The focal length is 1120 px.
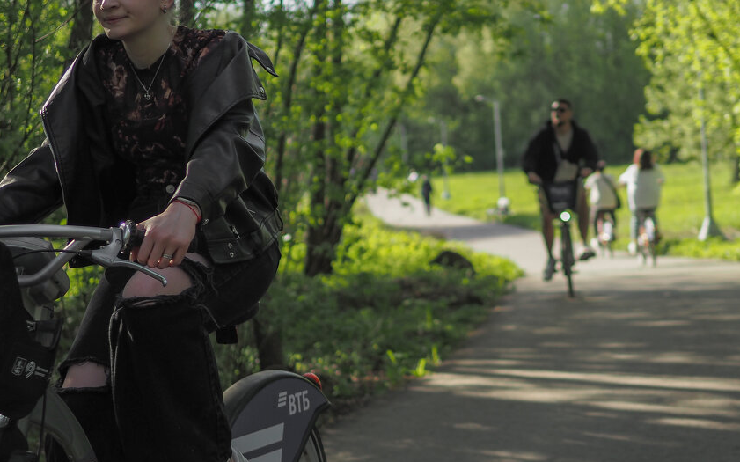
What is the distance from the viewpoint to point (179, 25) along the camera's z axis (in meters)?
2.98

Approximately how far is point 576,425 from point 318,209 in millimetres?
3270

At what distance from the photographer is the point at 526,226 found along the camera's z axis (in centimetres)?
3815

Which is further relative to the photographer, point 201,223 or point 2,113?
point 2,113

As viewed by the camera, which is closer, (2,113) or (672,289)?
(2,113)

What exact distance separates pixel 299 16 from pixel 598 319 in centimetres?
414

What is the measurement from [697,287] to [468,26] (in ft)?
13.7

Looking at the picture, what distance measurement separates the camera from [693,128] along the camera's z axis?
46.4m

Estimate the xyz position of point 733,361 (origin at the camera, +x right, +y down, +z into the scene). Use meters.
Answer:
(2.40, 0.86, 7.33)

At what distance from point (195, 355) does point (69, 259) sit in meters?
0.41

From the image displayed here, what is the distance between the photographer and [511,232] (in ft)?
114

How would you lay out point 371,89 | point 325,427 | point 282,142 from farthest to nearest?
point 371,89 > point 282,142 > point 325,427

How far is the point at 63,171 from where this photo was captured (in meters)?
2.76

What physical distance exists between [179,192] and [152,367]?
0.42 m

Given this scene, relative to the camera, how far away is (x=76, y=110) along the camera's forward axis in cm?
279

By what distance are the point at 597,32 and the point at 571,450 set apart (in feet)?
243

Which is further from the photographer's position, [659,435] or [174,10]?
[659,435]

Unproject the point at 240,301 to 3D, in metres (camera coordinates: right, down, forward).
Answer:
(-0.32, 0.17, 2.79)

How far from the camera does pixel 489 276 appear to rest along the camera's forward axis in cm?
1457

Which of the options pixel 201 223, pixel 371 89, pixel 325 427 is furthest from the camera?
pixel 371 89

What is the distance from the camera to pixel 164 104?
2.75 metres

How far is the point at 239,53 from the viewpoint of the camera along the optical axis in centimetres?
273

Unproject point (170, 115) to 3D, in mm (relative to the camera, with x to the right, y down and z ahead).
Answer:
(-487, -282, 2749)
